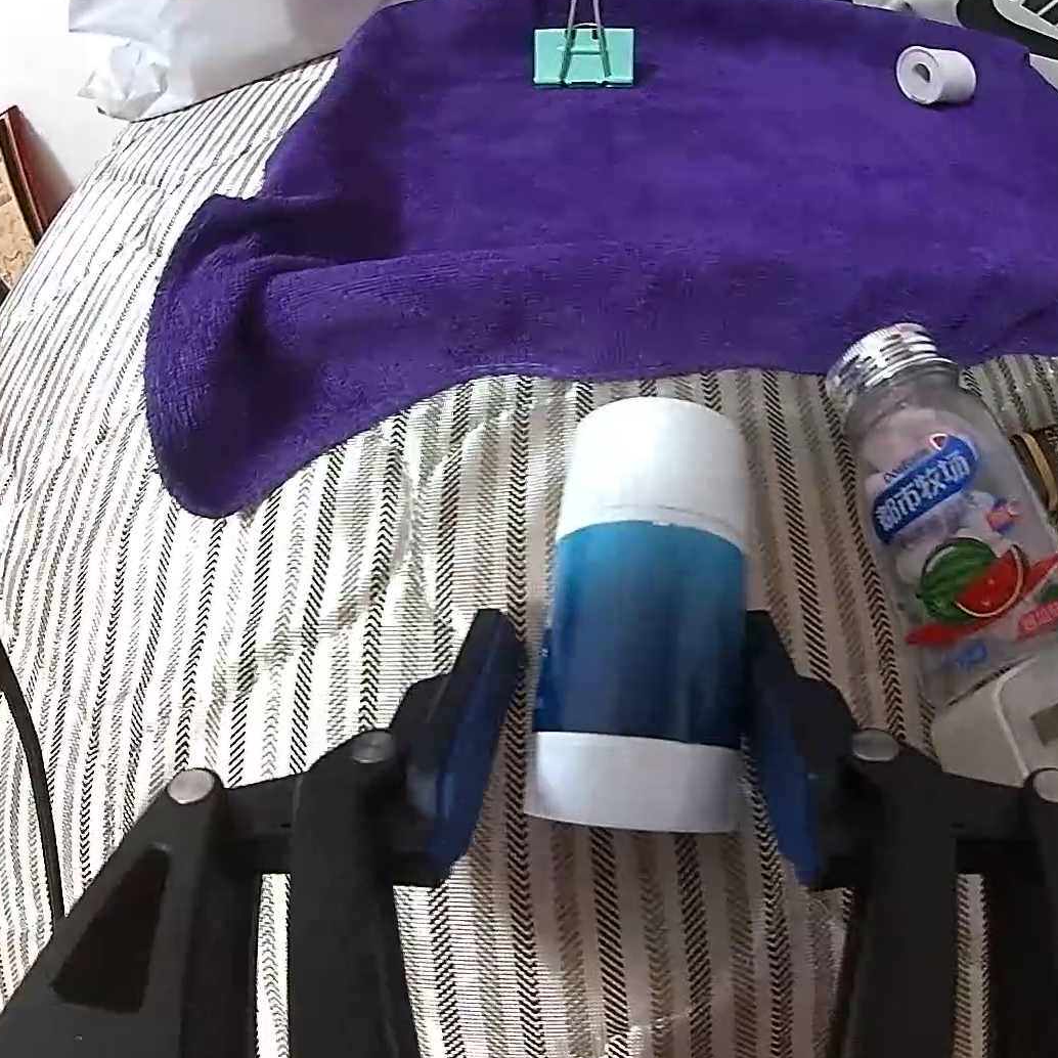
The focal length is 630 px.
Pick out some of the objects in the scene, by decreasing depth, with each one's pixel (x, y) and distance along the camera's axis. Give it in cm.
1. white tape roll: [926, 76], 23.6 cm
2. blue and white bottle: [638, 716], 8.7 cm

